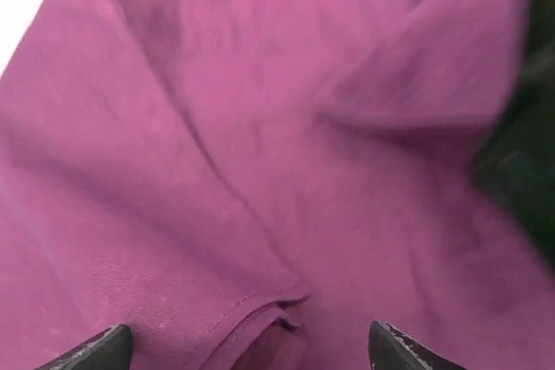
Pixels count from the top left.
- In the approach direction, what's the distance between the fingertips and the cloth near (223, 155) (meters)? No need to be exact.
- About 0.09 m, forward only.
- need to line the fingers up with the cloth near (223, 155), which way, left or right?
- Left!
